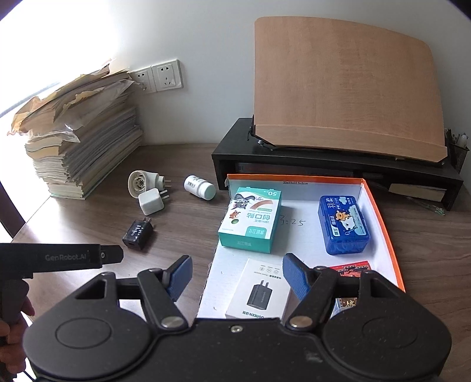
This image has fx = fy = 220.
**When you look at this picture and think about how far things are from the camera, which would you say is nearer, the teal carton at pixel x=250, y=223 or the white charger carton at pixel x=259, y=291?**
It looks like the white charger carton is nearer.

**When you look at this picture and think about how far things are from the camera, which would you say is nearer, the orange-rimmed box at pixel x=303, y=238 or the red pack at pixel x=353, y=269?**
It looks like the red pack is nearer.

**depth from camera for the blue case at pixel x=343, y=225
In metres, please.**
That's 0.267 metres.

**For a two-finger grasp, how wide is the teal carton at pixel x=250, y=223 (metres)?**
0.074 metres wide.

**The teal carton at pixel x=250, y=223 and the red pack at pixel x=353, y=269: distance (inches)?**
Roughly 5.8 inches.

